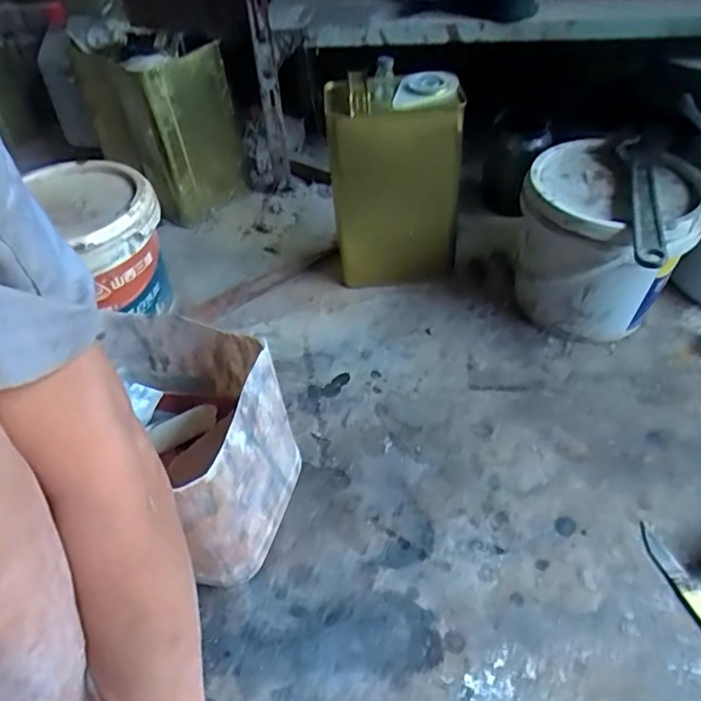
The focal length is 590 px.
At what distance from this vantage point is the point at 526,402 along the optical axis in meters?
0.696

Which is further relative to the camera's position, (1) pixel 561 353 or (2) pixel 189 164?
(2) pixel 189 164

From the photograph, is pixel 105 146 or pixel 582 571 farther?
pixel 105 146

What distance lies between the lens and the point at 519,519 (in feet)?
1.951

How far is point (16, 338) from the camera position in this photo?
21.8cm

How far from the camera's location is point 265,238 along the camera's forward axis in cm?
96.3

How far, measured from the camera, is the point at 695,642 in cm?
50.5

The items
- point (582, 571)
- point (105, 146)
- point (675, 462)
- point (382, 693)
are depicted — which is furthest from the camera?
point (105, 146)

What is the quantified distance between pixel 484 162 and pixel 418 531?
65.1 cm

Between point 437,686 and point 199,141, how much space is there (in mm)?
882

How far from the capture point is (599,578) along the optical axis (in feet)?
1.788

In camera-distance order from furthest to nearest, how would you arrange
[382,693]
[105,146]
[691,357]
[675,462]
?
[105,146]
[691,357]
[675,462]
[382,693]

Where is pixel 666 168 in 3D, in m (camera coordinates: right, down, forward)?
(0.360, -0.207, 0.668)

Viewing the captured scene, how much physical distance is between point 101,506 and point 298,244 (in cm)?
71.8

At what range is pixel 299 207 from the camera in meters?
1.032

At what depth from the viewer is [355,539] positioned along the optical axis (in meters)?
0.589

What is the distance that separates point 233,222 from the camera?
39.63 inches

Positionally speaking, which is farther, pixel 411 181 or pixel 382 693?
pixel 411 181

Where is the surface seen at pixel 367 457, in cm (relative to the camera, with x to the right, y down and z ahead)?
(1.9, 11.9, 65.1)

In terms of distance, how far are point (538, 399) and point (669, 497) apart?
171 millimetres

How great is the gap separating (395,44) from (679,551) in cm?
77.3

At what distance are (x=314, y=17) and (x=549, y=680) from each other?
98.0 cm

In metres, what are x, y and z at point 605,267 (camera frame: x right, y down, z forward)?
(0.276, -0.090, 0.634)
